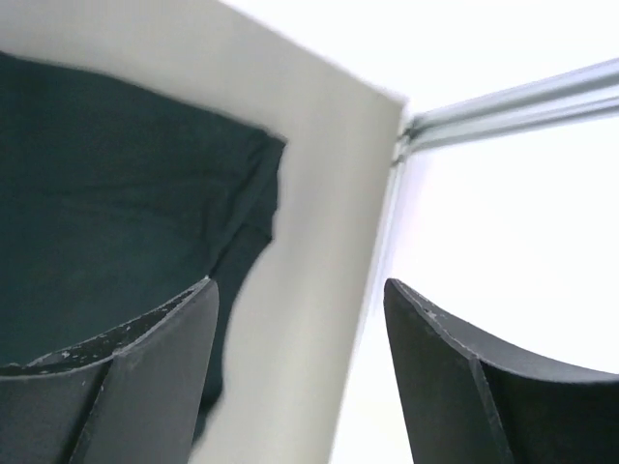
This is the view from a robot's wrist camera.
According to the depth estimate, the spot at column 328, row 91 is 33.7 cm from the camera.
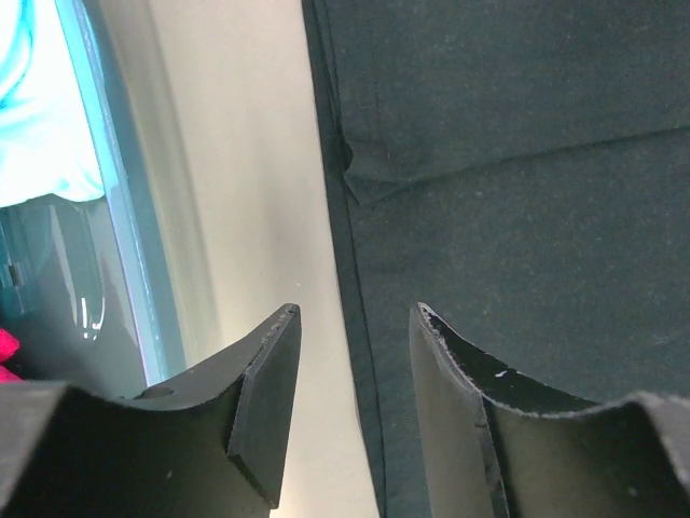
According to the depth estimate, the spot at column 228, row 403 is 7.1 cm from the camera.
